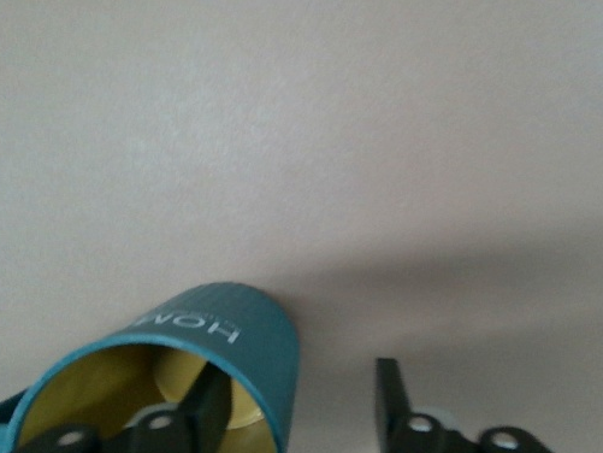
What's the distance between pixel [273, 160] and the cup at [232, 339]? 0.10 m
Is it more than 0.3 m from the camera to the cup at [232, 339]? no
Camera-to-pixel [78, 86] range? 0.23 m
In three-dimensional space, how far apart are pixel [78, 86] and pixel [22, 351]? 0.13 m
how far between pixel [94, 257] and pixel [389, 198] 0.15 m
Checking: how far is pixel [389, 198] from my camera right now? 0.22 m
